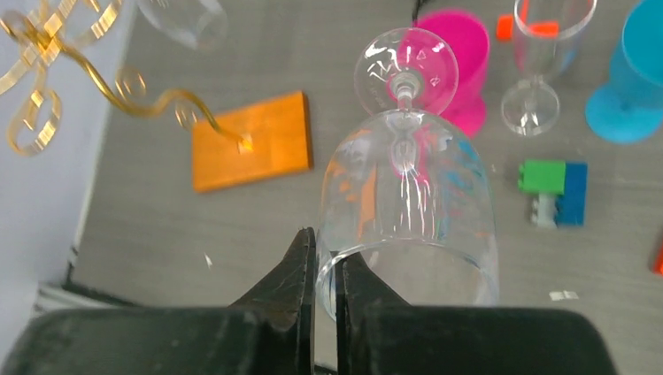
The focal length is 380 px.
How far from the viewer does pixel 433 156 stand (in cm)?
13.1

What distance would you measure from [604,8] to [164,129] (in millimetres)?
683

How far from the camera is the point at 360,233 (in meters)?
0.116

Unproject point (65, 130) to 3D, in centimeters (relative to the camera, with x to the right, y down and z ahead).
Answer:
(-53.9, -11.5, 77.5)

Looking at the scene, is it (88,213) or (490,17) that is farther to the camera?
(88,213)

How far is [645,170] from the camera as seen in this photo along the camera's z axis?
0.409 m

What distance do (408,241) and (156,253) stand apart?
25.12 inches

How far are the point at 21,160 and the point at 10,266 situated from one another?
199mm

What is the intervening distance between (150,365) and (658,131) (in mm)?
537

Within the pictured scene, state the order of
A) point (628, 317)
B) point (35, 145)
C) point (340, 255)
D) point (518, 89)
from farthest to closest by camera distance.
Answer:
1. point (35, 145)
2. point (518, 89)
3. point (628, 317)
4. point (340, 255)

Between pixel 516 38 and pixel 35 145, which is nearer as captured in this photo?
pixel 516 38

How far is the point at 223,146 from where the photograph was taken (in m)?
0.612

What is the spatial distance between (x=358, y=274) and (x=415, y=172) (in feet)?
0.146

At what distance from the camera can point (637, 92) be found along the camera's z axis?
1.036ft

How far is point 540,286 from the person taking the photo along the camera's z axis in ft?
1.403

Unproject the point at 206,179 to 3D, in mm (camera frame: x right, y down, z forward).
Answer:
(-200, -12, 614)

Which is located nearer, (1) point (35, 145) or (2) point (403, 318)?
(2) point (403, 318)

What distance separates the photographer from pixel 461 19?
0.356m

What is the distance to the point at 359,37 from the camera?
57.5 centimetres

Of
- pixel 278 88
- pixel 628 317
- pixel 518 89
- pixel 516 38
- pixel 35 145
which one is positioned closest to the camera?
pixel 516 38

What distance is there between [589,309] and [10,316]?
37.14 inches

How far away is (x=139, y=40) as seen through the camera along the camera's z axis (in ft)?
2.518

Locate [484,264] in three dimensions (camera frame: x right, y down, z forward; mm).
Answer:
(48, 24, 119)
